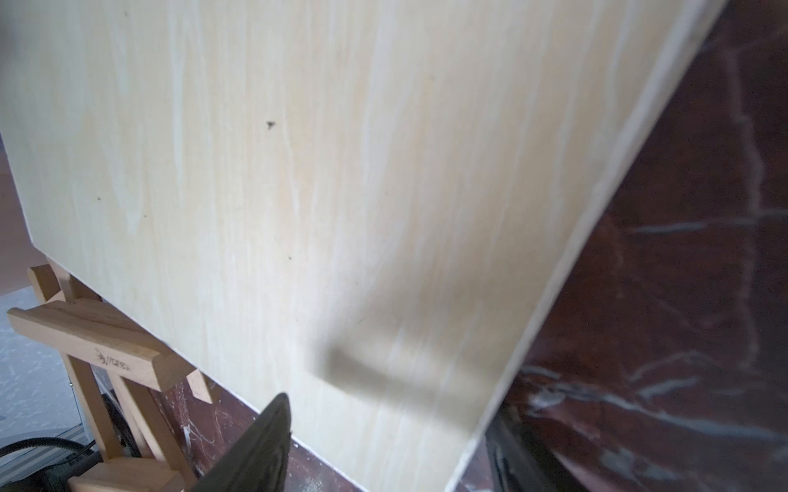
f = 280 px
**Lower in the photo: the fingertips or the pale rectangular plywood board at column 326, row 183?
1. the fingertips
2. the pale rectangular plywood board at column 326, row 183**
1.

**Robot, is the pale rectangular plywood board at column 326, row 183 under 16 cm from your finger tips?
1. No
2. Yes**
2.

